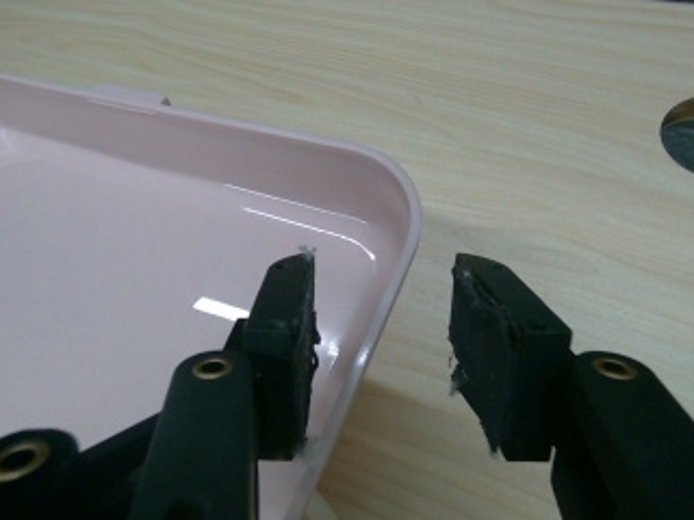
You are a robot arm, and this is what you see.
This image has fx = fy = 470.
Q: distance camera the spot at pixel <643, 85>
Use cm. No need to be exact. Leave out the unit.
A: 23
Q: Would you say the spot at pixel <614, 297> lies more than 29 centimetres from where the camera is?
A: no
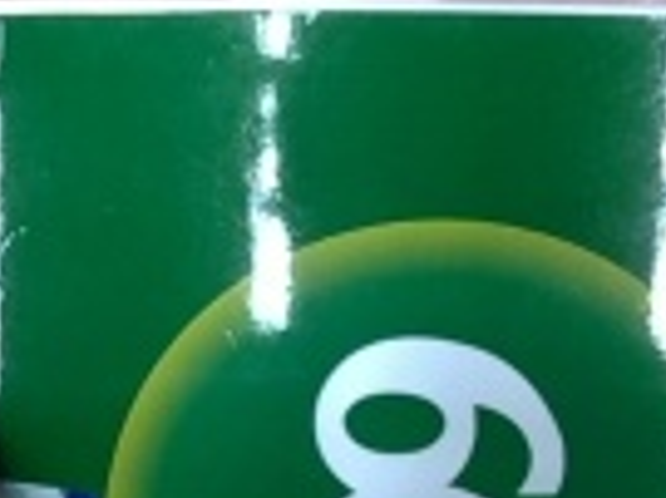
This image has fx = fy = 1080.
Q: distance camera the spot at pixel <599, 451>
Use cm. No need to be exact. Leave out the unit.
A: 8
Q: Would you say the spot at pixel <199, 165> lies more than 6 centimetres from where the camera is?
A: yes
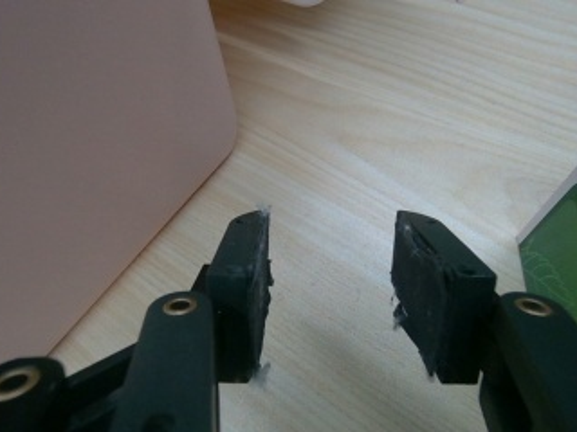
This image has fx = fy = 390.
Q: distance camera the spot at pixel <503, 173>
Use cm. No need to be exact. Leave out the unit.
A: 17
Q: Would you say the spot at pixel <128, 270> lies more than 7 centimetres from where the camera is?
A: yes
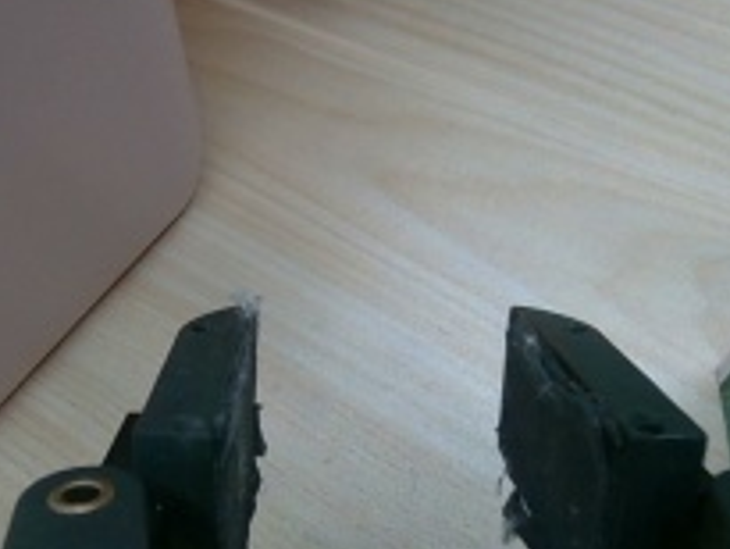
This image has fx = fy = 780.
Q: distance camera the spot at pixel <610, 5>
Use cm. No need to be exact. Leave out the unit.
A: 23
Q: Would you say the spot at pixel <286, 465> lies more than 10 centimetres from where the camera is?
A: yes
